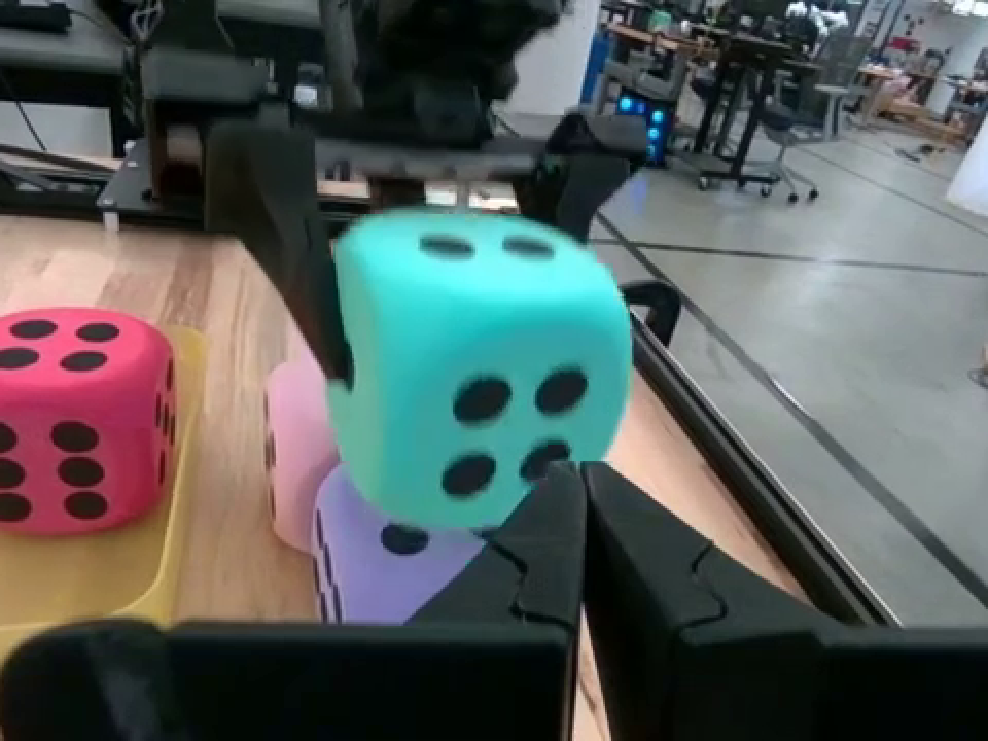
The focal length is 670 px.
Q: If the purple die near (387,562) were picked up and set down at the pink die near (54,400), which way would it have moved across the image: left or right? Return JSON.
A: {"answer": "left"}
Q: Is the cyan die near (484,315) more than 5 in in width? Return JSON.
A: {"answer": false}
Q: If someone slid the purple die near (387,562) over to the cyan die near (484,315), would it travel up or down in the frame? Return JSON.
A: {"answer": "up"}
